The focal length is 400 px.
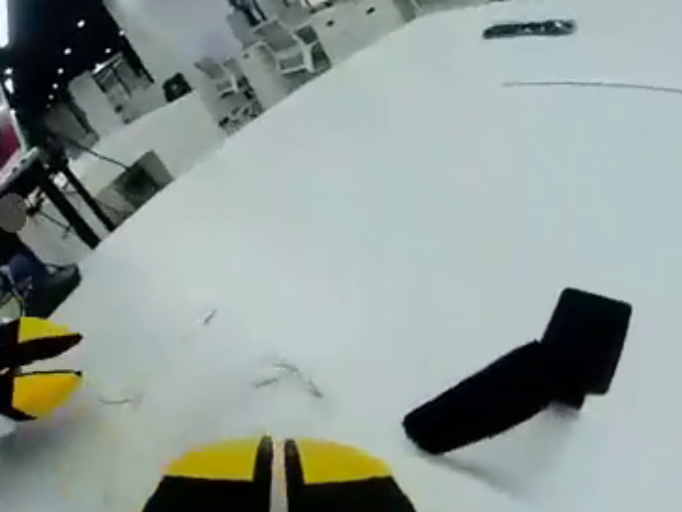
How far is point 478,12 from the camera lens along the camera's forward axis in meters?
0.708

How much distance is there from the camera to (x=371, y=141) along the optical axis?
362 millimetres

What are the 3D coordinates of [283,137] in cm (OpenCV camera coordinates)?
(-7.0, -15.2, 49.1)

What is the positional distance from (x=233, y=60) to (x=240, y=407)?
4.550 metres

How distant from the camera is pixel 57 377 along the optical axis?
17.8cm

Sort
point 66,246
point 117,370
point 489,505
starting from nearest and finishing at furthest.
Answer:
point 489,505
point 117,370
point 66,246

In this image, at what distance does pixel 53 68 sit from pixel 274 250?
18.946 ft

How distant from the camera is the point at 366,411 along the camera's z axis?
0.504 feet

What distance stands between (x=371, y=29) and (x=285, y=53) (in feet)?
3.300

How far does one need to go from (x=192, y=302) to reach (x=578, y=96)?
0.362 meters

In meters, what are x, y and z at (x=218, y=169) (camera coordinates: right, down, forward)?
(-0.163, -0.118, 0.508)

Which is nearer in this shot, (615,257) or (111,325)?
(615,257)

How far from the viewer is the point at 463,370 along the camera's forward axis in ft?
0.496

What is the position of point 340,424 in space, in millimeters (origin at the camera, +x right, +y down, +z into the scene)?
(1, 69, 153)

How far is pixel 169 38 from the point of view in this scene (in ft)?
12.206

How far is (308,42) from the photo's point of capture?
2.948 m

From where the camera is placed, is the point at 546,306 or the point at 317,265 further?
the point at 317,265

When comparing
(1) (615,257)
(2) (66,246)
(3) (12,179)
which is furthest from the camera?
(2) (66,246)

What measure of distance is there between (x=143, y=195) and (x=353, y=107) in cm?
202.8

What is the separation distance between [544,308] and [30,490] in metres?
0.321

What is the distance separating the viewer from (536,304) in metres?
0.159

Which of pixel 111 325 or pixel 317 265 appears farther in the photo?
pixel 111 325

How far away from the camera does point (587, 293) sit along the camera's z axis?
0.147 metres
